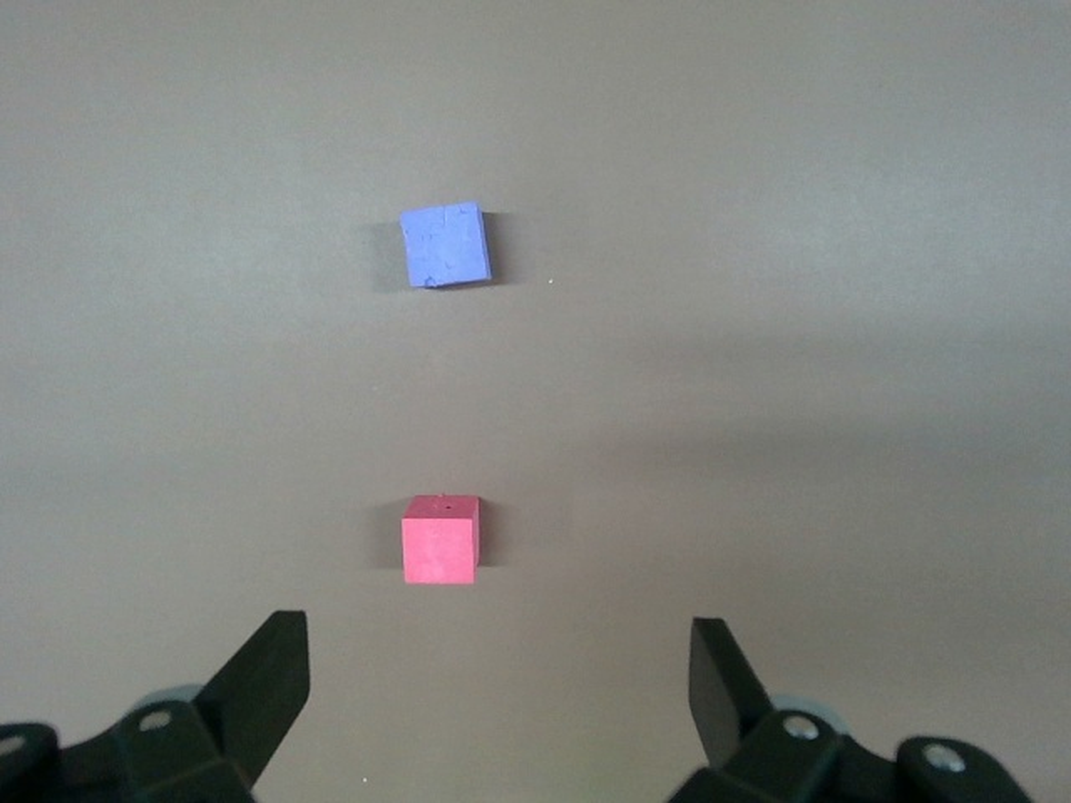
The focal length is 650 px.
Is the red-pink cube @ (439, 539) wider than a width of 90 mm?
Answer: no
Picture-wise, is the purple-blue cube @ (447, 246) up or down from the red-pink cube @ (439, 539)?
Answer: up
